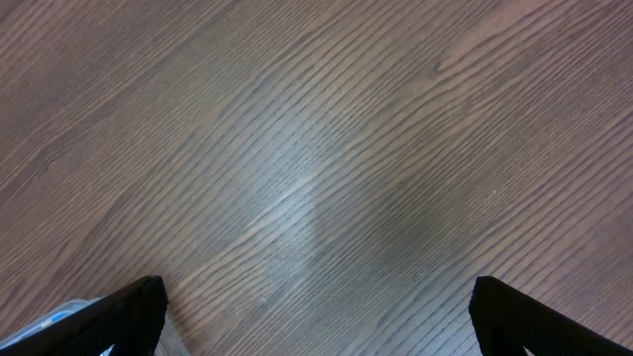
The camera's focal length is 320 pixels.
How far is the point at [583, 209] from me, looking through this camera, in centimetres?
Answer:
32.8 cm.
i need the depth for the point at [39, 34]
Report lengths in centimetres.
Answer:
37.4 cm.
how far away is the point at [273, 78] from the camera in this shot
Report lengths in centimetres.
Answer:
35.4 cm.
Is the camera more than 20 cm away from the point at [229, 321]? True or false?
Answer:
True.
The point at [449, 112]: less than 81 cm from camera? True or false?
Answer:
True.
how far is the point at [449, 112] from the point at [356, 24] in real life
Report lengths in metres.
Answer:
0.139 m.
